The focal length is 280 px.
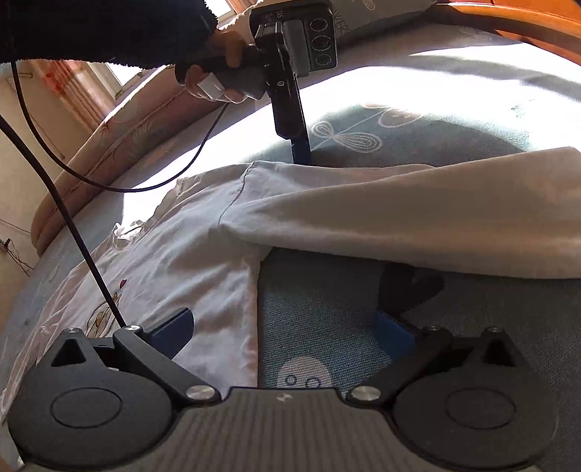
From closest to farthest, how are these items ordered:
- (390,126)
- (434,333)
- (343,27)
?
(434,333), (390,126), (343,27)

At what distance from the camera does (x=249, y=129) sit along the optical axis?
1.494 feet

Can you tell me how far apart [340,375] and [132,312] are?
0.750ft

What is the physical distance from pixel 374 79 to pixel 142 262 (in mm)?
423

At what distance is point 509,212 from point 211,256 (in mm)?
230

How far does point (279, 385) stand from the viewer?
0.458 feet

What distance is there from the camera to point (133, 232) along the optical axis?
1.382 feet

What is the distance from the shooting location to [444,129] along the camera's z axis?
0.218 m

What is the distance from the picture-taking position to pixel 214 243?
24.8 centimetres

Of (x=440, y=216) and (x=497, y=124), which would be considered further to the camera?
(x=497, y=124)

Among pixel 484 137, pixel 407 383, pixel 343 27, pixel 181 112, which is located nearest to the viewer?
pixel 407 383

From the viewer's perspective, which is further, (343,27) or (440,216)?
(343,27)

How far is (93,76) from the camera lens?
1.790 metres

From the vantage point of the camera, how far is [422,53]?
0.382m

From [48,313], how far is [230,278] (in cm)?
47.5

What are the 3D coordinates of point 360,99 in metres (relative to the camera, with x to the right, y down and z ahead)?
(0.096, -0.186, 0.342)

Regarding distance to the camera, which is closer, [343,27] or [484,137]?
[484,137]

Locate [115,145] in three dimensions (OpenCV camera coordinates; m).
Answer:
(-0.647, -0.344, 0.860)

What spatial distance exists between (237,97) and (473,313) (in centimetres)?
26.6

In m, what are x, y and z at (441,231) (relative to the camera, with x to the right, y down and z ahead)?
(0.083, -0.003, 0.139)

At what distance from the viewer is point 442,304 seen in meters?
0.127

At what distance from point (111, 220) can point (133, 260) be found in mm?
297

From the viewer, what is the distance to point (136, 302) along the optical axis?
26.2 cm
